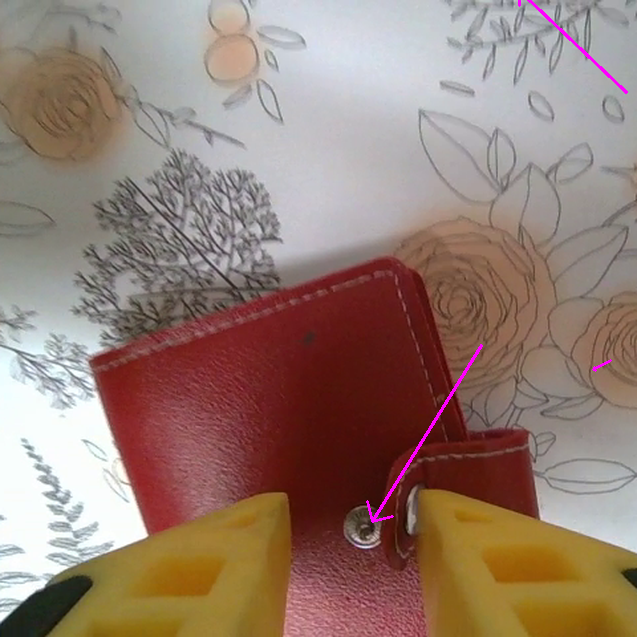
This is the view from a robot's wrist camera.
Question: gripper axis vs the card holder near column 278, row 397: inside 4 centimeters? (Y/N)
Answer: Y.

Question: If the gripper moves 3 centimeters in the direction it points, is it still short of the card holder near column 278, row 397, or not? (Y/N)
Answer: N.

